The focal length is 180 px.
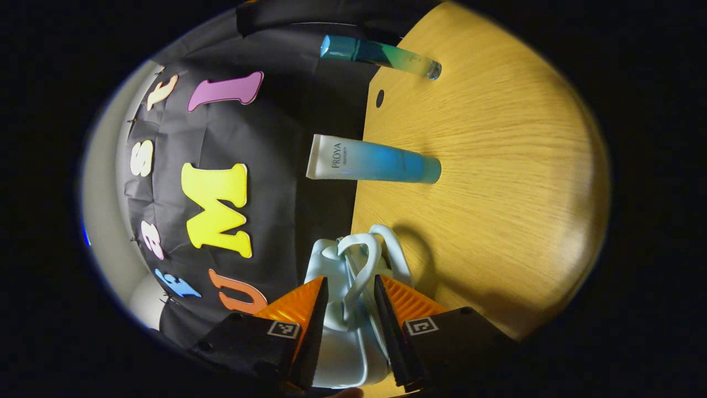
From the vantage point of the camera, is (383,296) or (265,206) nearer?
(383,296)

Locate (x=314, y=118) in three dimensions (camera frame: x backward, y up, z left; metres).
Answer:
(-0.442, 0.270, 0.109)

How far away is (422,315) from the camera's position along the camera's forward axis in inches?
2.92

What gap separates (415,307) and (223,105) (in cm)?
70.2

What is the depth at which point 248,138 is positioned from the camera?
1.384ft

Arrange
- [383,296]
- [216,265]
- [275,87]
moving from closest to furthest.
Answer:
[383,296] → [275,87] → [216,265]

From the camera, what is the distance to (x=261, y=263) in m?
0.513

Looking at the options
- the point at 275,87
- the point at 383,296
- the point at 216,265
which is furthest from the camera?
the point at 216,265

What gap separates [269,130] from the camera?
1.402ft

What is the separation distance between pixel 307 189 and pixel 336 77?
16.30 inches

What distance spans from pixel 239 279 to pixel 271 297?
0.492ft

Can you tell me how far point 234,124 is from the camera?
15.83 inches

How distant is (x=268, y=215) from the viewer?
480mm

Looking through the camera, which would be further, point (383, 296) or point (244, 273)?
point (244, 273)

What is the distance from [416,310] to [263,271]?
1.990ft

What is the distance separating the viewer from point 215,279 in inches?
20.23

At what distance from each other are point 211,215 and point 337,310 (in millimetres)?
576

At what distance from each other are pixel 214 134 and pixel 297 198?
39.3 centimetres

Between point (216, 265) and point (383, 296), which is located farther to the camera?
point (216, 265)

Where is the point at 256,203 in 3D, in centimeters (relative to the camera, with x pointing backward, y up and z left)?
(-46.8, -0.7, 28.9)

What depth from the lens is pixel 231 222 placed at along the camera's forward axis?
46.7 centimetres

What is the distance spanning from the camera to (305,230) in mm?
507

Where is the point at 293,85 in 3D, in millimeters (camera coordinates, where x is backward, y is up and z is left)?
(-403, 403, 183)
